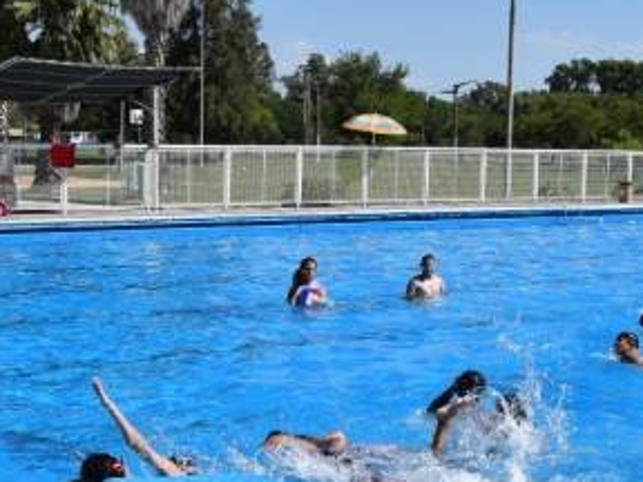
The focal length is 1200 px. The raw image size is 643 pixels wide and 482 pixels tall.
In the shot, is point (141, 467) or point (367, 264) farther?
point (367, 264)

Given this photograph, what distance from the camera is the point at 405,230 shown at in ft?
87.2

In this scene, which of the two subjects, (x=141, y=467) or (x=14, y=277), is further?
(x=14, y=277)

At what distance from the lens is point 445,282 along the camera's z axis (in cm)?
1880

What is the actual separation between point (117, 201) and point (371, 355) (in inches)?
532

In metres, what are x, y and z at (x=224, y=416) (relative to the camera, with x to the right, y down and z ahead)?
(-0.85, 1.54, 10.63)

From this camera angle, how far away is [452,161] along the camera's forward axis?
30.6m

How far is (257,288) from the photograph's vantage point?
17541 millimetres

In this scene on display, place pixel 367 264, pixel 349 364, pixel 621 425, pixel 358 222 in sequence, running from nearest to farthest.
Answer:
pixel 621 425 → pixel 349 364 → pixel 367 264 → pixel 358 222

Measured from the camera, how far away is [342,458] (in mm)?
8173

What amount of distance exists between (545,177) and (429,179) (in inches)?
157

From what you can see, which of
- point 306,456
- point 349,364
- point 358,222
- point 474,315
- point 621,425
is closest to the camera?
point 306,456

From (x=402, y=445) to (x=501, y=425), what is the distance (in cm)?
86

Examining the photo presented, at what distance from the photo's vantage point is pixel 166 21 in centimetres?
3233

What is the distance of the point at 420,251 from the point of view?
76.0ft

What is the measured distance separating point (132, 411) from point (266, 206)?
16.9 m

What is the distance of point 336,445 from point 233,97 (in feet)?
214

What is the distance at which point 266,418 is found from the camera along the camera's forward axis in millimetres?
10596

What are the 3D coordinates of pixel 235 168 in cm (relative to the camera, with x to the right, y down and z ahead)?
(-191, -162, 2687)

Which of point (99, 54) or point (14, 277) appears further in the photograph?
point (99, 54)

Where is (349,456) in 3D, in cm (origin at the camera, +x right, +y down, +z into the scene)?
(19, 148, 828)

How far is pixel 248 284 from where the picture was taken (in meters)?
18.0

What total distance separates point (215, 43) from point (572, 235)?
4854 centimetres
